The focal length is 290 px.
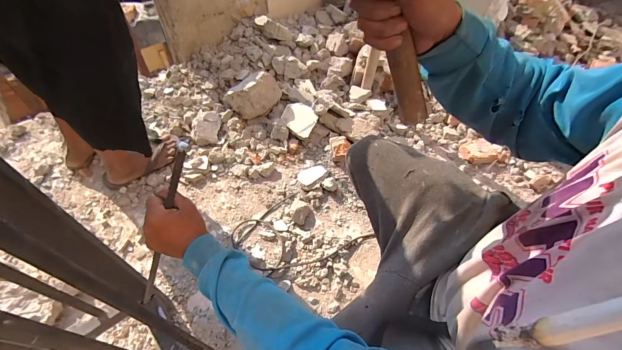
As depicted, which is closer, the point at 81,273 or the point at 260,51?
the point at 81,273

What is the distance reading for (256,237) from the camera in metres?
0.846

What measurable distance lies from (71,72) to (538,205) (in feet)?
2.787

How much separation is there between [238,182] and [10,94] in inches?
59.86

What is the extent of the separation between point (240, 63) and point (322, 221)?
74.4 centimetres

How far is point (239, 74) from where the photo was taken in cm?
117.1

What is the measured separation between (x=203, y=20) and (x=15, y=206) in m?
1.071

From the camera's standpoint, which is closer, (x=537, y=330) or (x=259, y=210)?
(x=537, y=330)

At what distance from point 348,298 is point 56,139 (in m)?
1.150

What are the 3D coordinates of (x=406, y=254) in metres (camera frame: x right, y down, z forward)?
(0.170, 0.141, 0.513)

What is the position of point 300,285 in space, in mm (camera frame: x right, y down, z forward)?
(-29, 294, 764)

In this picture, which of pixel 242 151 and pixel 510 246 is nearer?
pixel 510 246

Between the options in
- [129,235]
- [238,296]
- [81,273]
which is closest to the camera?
[81,273]

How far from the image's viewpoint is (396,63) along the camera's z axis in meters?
0.323

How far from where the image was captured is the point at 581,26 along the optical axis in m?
1.780

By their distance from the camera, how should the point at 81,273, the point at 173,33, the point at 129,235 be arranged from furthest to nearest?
the point at 173,33, the point at 129,235, the point at 81,273

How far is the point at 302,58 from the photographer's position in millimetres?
1255

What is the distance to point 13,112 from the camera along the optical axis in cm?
155.3

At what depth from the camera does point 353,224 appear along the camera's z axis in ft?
2.928

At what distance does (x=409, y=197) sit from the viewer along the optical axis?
0.544 m

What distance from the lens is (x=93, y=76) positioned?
635 mm

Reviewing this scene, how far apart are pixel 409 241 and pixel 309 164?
565 millimetres

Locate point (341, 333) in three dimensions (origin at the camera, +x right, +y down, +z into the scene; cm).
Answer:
(3.5, 18.2, 33.2)
